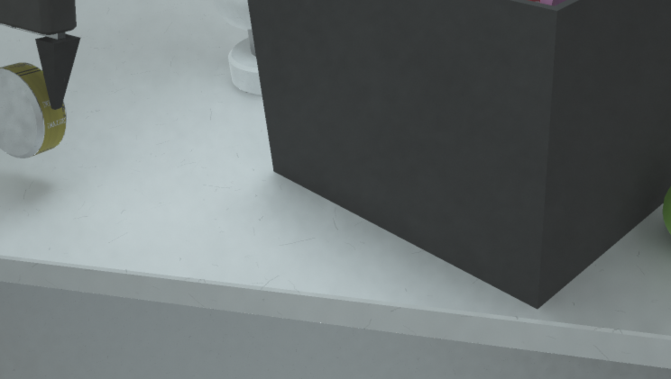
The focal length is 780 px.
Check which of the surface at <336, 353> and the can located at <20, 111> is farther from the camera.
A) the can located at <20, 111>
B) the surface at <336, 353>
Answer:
B
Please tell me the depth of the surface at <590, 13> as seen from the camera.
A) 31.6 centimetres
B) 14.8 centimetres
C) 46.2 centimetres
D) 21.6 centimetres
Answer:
C
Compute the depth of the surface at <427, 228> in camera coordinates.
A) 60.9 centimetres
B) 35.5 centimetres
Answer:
A
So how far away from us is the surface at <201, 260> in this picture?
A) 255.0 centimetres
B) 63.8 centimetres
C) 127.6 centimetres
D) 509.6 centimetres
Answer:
B
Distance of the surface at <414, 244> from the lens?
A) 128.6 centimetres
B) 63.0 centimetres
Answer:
B
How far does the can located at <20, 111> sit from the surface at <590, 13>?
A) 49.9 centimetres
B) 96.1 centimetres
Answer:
A
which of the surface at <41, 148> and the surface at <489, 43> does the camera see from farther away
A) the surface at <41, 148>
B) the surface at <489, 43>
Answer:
A
